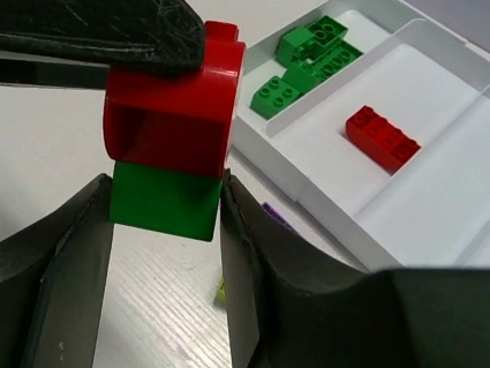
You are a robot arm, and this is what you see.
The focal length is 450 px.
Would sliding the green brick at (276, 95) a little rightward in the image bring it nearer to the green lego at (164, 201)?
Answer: No.
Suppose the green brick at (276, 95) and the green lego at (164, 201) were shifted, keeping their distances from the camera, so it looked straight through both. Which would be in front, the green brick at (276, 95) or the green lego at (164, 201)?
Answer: The green lego.
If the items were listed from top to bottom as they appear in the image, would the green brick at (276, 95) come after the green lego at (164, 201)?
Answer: No.
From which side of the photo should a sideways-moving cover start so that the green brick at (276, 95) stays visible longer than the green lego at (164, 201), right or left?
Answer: Left.
